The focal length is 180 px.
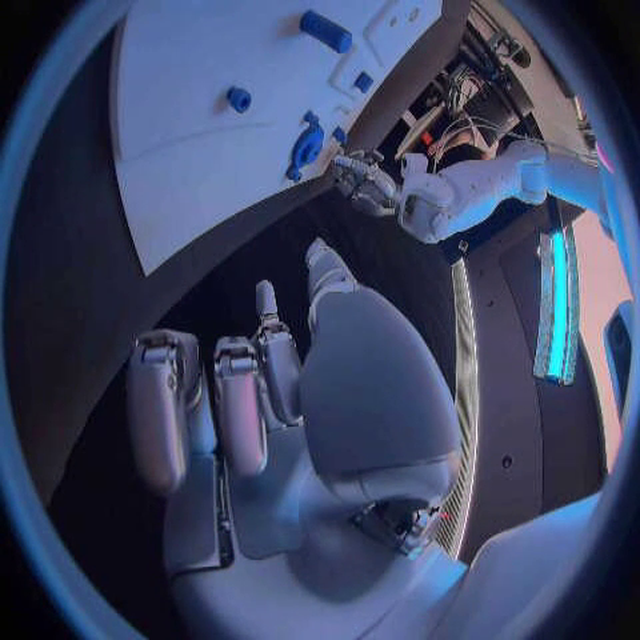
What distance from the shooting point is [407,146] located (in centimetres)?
113.0

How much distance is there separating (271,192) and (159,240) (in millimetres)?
185

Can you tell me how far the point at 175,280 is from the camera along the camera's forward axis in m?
0.20

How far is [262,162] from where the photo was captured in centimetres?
18.3

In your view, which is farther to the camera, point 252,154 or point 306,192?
point 306,192

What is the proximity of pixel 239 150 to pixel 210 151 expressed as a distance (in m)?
0.04

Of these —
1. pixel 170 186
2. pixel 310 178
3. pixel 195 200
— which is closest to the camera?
pixel 170 186

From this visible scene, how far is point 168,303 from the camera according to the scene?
0.22 metres

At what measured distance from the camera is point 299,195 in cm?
38.7

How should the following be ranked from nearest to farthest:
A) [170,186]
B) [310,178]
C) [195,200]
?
[170,186], [195,200], [310,178]

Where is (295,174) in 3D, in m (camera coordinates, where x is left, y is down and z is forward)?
(0.030, -0.181, 0.247)

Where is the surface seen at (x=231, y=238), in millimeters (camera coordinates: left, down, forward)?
(142, -110, 276)

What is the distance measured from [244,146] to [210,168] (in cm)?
4.1

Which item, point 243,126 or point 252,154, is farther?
point 252,154

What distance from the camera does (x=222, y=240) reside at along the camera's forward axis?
0.25 m

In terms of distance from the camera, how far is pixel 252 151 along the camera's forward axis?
0.512 feet

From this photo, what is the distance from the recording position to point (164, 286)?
0.19 metres

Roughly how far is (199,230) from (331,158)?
30.9cm

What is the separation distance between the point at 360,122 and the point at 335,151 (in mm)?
88

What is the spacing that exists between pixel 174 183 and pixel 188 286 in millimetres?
170

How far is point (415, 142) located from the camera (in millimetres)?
1118

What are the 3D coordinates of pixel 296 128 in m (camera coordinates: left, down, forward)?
(0.023, -0.194, 0.181)
